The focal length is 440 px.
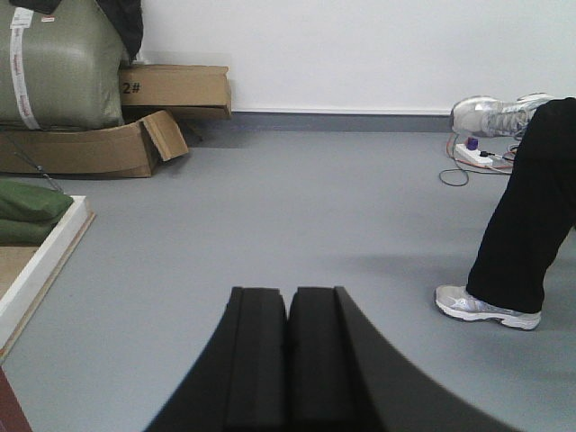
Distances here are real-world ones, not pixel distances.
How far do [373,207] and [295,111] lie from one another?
2.817 feet

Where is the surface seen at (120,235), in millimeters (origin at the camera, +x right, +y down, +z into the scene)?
(-617, 120, 1662)

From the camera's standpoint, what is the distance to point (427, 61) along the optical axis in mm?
2291

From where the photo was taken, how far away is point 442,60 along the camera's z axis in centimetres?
228.6

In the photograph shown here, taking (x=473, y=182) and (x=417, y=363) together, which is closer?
(x=417, y=363)

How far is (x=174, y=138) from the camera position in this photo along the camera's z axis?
6.894 feet

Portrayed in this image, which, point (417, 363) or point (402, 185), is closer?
point (417, 363)

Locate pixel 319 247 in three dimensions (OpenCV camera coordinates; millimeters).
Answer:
(120, 163, 1612)

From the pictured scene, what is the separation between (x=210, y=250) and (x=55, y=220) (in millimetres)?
540

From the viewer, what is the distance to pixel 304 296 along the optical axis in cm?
12.3

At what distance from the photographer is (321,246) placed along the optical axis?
1.62 metres

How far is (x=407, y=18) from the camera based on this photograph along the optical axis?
7.132 feet

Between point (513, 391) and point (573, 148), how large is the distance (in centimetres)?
61.6

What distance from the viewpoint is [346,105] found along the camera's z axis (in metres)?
2.44

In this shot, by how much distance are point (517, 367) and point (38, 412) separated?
3.950ft

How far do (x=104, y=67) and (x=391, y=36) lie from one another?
135.1cm

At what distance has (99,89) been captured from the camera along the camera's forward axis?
1.84m

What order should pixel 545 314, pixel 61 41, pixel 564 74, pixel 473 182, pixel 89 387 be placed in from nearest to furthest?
pixel 89 387 < pixel 545 314 < pixel 61 41 < pixel 473 182 < pixel 564 74

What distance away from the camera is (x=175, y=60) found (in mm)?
2318

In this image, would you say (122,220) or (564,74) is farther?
(564,74)

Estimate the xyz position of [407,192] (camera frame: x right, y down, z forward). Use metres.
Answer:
(0.528, -0.047, 1.960)

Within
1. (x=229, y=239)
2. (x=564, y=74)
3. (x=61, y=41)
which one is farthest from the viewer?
(x=564, y=74)

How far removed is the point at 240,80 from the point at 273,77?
0.17 meters
